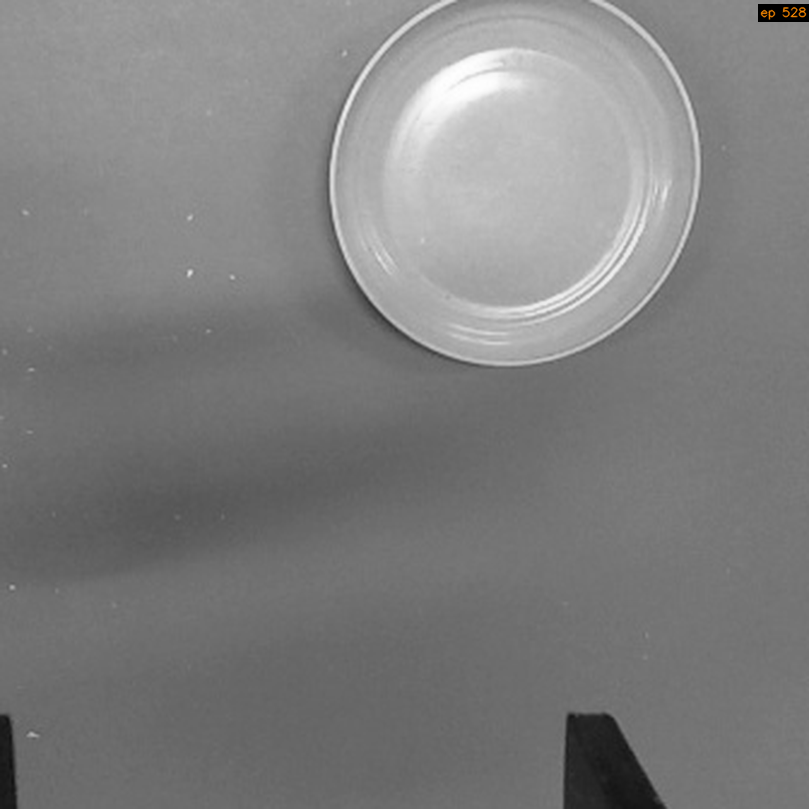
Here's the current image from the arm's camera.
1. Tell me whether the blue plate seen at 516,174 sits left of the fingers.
no
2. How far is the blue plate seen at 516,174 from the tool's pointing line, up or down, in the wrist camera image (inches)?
5.6 up
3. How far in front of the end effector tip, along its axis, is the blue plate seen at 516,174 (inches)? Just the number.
13.9
